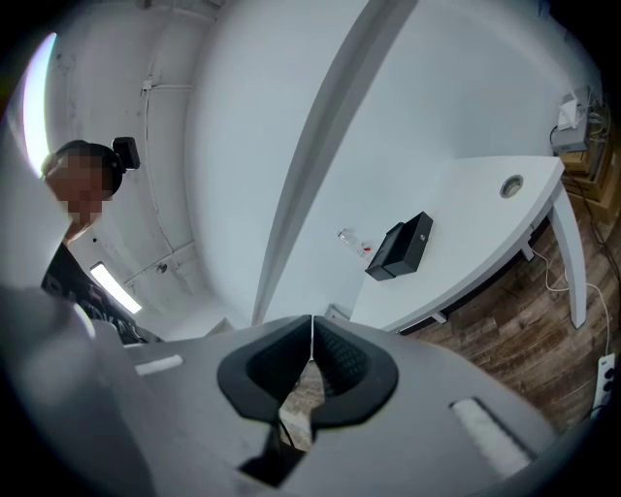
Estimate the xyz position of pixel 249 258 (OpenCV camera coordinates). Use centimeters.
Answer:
(-61.5, 12.8, 137.9)

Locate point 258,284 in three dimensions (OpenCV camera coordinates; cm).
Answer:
(-58.9, 43.1, 153.0)

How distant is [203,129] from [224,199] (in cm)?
75.4

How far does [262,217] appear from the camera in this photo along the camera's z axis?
3.387ft

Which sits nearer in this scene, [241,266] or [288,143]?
[288,143]

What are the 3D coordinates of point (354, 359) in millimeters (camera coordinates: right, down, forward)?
(23, 61, 65)

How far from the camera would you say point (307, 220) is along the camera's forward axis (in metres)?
1.02

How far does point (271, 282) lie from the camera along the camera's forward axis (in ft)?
5.39

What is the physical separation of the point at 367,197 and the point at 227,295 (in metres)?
2.85

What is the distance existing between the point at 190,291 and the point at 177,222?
6.625ft

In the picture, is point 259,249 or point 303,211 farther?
point 259,249

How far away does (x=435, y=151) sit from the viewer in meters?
0.50

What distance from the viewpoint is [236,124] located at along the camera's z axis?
78.8cm

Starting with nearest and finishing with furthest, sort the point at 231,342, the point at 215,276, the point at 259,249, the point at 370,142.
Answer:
1. the point at 231,342
2. the point at 370,142
3. the point at 259,249
4. the point at 215,276

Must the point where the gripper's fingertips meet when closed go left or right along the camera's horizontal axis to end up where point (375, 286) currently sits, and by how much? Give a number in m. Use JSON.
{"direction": "right", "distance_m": 0.287}

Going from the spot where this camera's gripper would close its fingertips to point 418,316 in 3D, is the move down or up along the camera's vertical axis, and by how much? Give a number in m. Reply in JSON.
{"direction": "down", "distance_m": 0.122}

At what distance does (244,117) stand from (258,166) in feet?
1.21

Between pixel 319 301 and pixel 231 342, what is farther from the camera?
pixel 319 301

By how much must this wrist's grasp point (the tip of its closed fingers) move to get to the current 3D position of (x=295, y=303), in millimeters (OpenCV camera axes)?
(-180, 594, 1468)

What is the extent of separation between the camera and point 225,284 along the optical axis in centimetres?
222.6

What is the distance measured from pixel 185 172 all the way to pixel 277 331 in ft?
7.93

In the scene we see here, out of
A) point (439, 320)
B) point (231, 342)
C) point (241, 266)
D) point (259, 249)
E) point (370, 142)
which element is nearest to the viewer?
point (231, 342)

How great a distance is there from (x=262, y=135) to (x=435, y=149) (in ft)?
3.06

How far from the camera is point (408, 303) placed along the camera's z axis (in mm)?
335

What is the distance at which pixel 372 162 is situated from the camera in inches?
26.22

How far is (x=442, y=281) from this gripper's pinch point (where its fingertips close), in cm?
33.6

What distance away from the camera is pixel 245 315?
2488 mm
